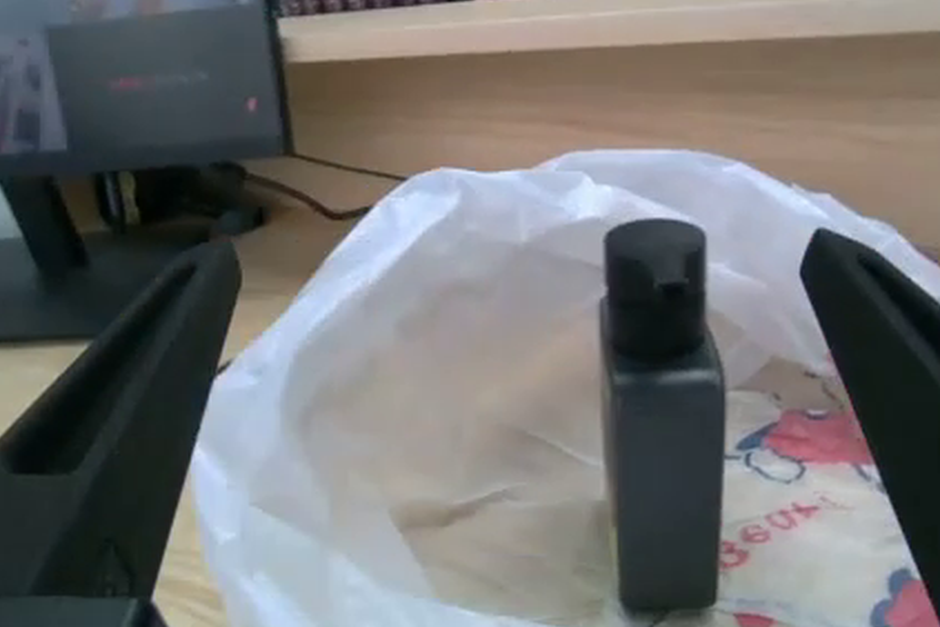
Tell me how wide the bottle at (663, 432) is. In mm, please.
Around 37 millimeters across.

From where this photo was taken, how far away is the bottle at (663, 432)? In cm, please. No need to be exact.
About 23 centimeters from the camera.

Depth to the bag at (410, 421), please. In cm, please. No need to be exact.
It's about 31 centimeters away.

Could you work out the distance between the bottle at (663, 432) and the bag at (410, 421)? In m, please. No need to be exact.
Close to 0.12 meters.

